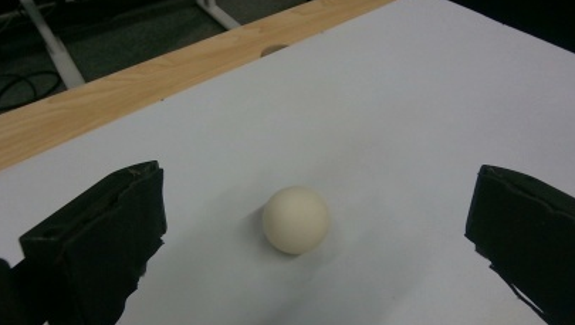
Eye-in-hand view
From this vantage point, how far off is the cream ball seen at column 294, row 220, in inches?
Around 6.6 inches.
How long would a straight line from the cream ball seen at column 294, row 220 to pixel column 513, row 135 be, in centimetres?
Around 22.2 centimetres.
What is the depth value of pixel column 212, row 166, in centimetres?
Around 22.9 centimetres.
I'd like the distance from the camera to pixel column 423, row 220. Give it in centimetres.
Around 21.0 centimetres.
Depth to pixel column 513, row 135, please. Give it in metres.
Around 0.265 metres.
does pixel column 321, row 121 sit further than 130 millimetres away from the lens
Yes.
